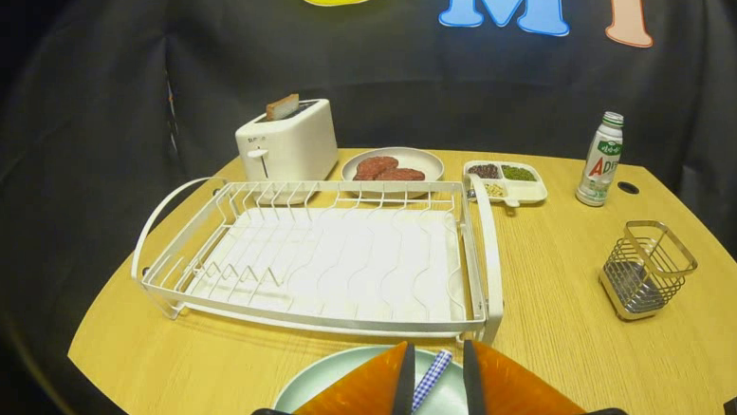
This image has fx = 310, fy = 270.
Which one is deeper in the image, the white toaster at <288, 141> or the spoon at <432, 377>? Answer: the white toaster
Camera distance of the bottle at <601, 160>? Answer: 40.9 cm
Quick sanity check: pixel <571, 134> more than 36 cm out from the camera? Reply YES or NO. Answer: YES
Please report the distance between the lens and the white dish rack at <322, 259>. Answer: 41.5 cm
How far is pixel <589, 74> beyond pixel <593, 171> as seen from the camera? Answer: 19.9 cm
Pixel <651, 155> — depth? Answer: 68.8 cm
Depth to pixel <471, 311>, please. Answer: 30.2 cm
